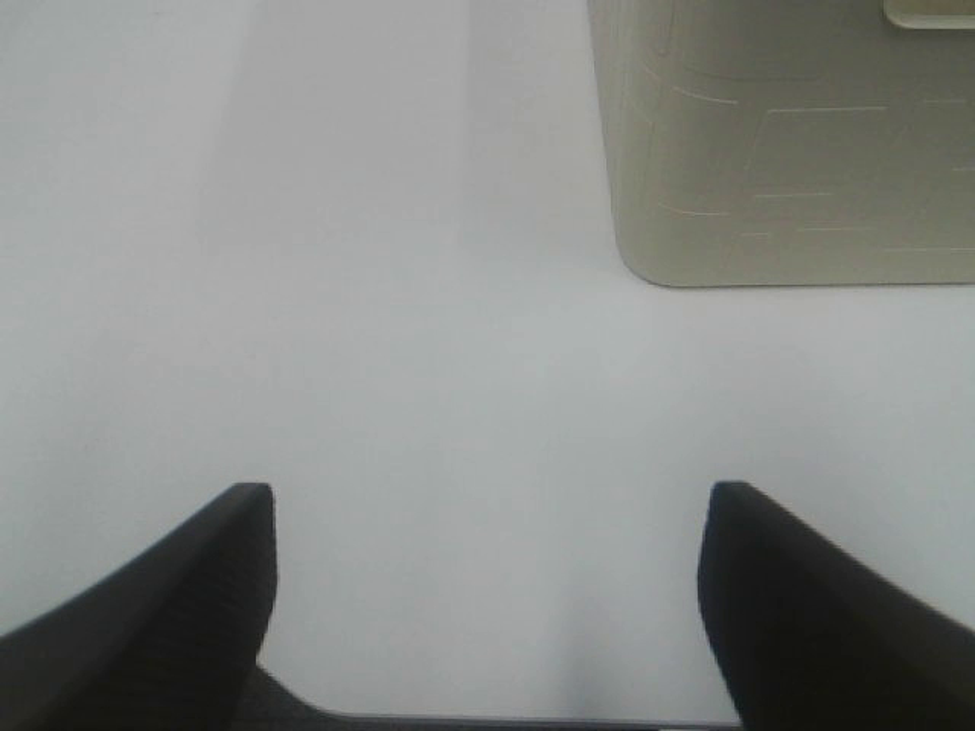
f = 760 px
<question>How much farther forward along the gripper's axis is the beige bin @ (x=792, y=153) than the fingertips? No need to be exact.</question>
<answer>22 centimeters</answer>
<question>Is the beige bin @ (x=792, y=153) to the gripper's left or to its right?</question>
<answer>Right</answer>
